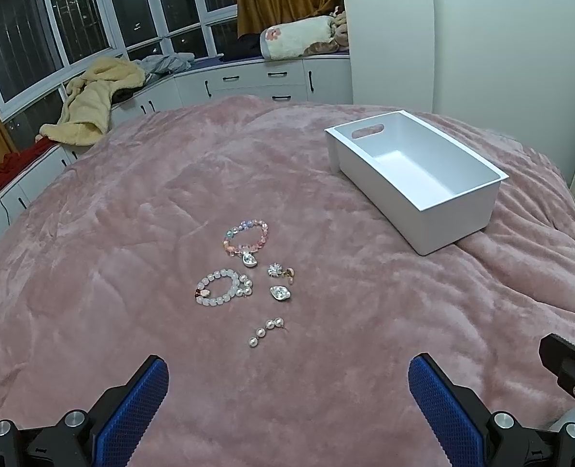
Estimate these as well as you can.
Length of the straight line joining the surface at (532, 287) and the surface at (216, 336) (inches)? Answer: 17.5 in.
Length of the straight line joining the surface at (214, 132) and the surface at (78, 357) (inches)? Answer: 25.5 in.
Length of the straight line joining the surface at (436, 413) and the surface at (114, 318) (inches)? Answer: 17.5 in.
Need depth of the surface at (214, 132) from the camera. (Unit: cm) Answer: 77.4 cm.
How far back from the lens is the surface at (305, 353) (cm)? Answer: 32.1 cm.
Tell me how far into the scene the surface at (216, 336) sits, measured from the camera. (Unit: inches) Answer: 13.9 in.
